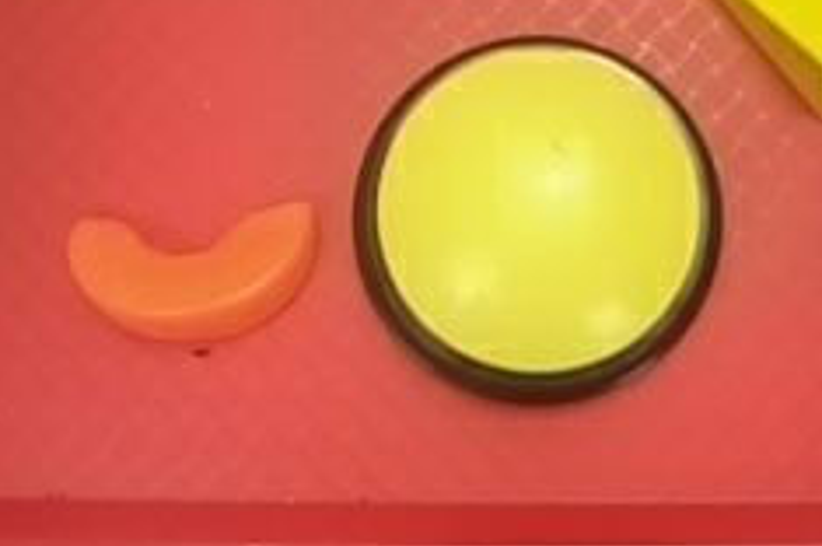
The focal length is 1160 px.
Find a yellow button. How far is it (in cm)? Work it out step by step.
Location: (540, 225)
Edge pixels: (411, 91), (666, 346)
Apparent span = √((666 - 411)² + (346 - 91)²) = 361 px
Real span ≈ 7.9 cm
Distance from the camera = focal length × real span / apparent span = 1160 × 7.9 / 361 = 25.4 cm
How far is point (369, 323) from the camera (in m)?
0.281
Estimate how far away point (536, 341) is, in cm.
25.1
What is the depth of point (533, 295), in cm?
24.9
